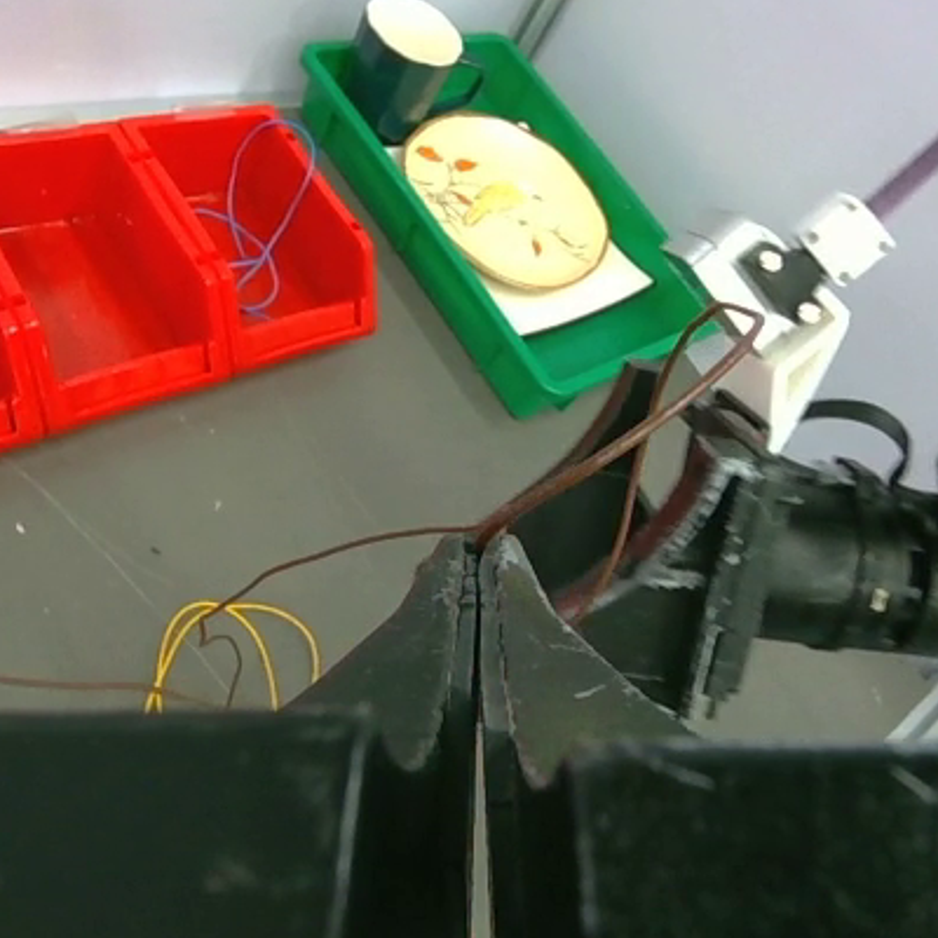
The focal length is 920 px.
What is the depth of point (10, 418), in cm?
50.6
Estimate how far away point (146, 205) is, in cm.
58.6
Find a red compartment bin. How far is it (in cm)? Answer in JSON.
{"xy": [120, 315], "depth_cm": 61.4}
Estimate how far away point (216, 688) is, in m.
0.518
